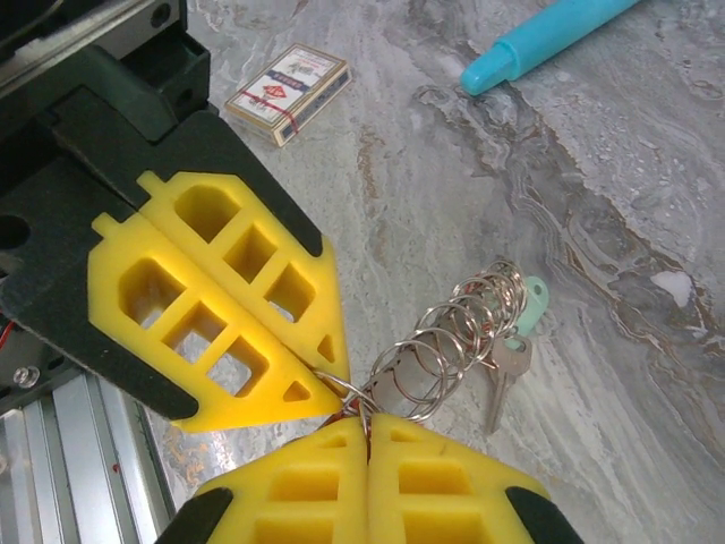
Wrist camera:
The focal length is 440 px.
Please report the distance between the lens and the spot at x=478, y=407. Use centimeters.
Close to 22.9 centimeters.
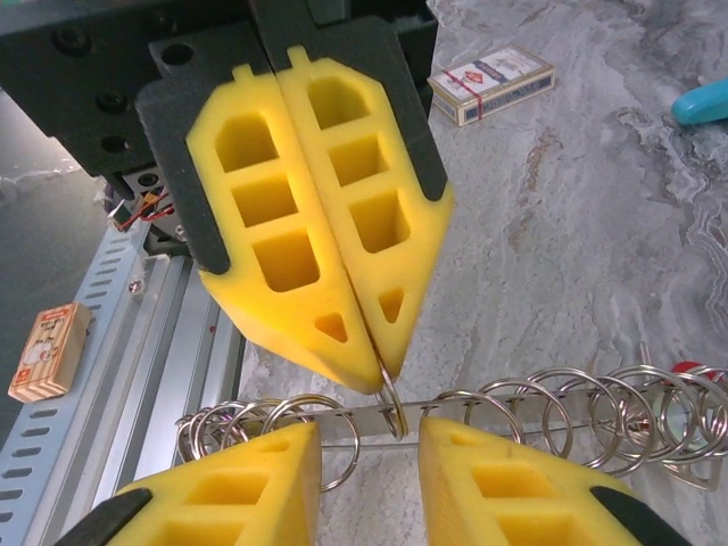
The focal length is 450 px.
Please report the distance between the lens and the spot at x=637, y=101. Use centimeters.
Close to 32.8 centimeters.
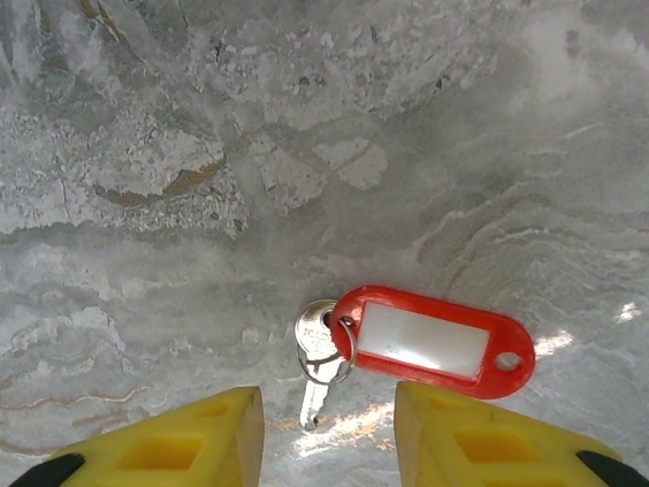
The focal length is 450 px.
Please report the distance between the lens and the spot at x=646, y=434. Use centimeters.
Close to 10.4 centimeters.
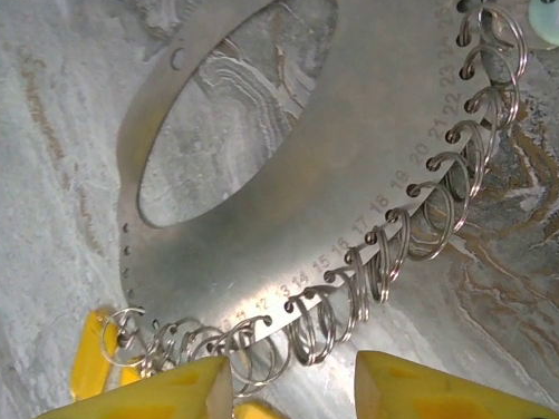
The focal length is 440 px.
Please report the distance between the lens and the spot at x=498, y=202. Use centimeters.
Close to 12.1 centimeters.
